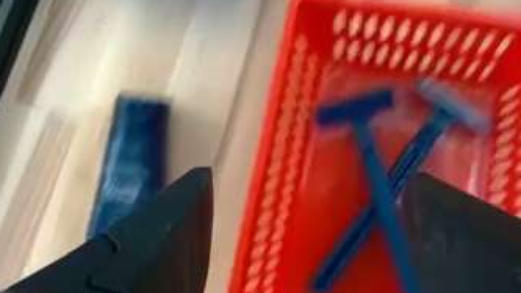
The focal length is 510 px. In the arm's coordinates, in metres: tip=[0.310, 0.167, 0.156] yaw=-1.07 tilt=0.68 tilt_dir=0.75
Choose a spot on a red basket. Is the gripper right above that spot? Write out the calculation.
Red basket: pixel (371, 41)
Where the gripper would land: (343, 229)
Offset right in the picture: about 0.019 m
Offset up in the picture: about 0.084 m
Picture right, in the arm's axes = (cos(yaw), sin(yaw)) = (cos(-1.07), sin(-1.07)) = (0.480, -0.877)
Picture up, in the arm's axes = (-sin(yaw), cos(yaw)) = (0.877, 0.480)
Move = offset right * picture right + offset up * picture up = 0.019 * (0.480, -0.877) + 0.084 * (0.877, 0.480) = (0.083, 0.024) m
Goal = tip + move = (0.310, 0.167) + (0.083, 0.024) = (0.393, 0.191) m
Length of the move = sqrt(0.083^2 + 0.024^2) = 0.086 m
Lined up (within 0.02 m)? 0.086 >= 0.02, so no
